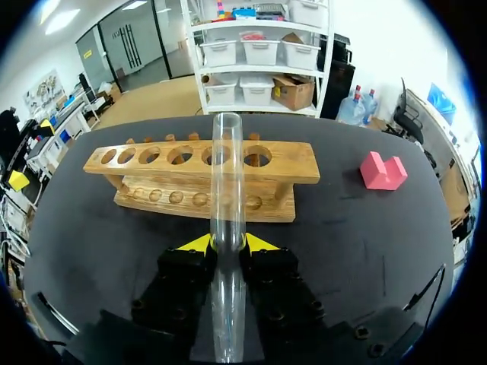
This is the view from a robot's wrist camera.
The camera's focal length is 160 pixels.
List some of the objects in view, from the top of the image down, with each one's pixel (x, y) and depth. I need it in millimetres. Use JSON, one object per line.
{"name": "white plastic bin", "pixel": [263, 52], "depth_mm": 962}
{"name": "white plastic bin", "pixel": [218, 53], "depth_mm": 1006}
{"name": "white plastic bin", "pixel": [298, 55], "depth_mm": 921}
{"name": "white storage shelf", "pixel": [241, 65], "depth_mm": 1076}
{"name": "white plastic bin", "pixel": [256, 89], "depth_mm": 1255}
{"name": "white plastic bin", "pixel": [221, 90], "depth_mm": 1302}
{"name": "brown cardboard box", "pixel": [294, 92], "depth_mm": 1182}
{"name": "brown cardboard box", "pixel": [115, 92], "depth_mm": 2539}
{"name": "large plastic water bottle", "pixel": [351, 111], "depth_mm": 1081}
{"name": "wooden test tube rack", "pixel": [171, 176], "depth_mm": 118}

